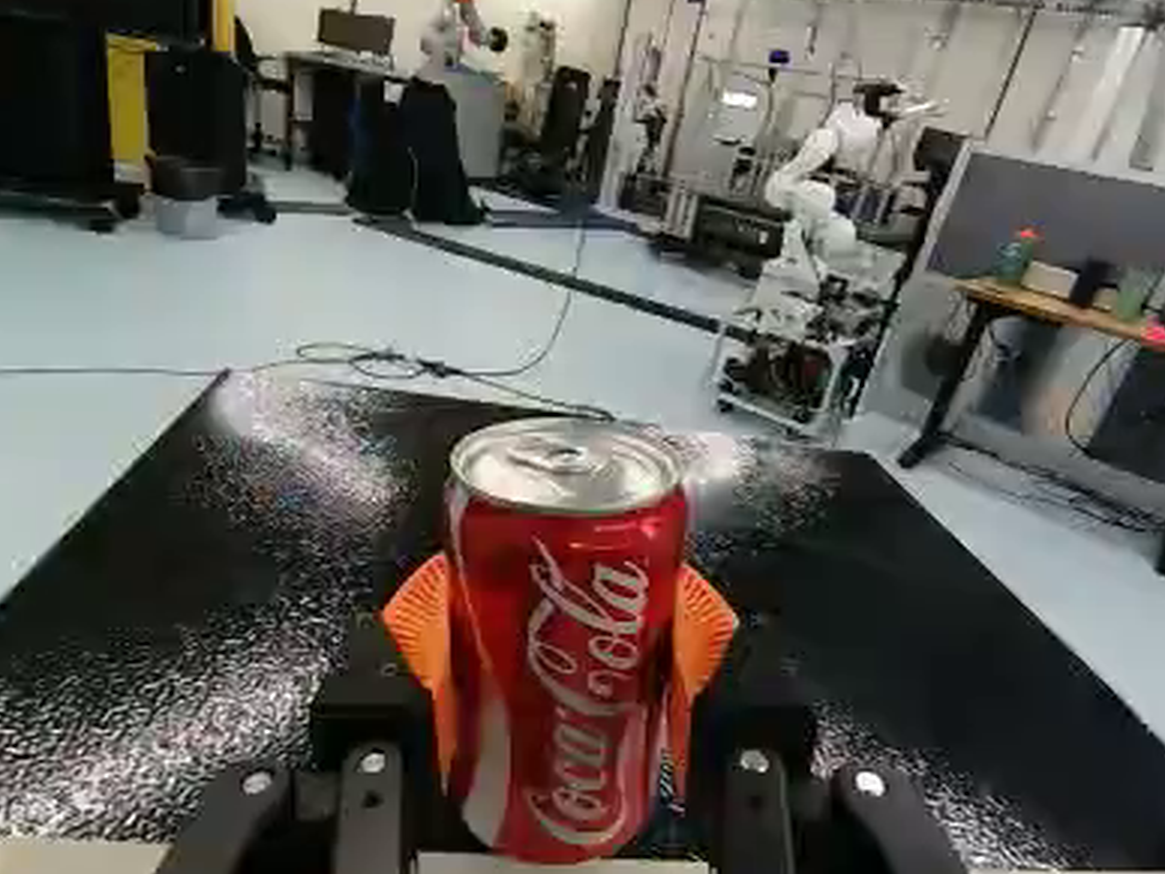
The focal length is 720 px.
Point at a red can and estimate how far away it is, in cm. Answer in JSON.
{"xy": [562, 509], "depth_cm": 15.3}
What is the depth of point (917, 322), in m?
3.139
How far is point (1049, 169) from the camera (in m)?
2.714
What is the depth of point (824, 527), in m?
0.437
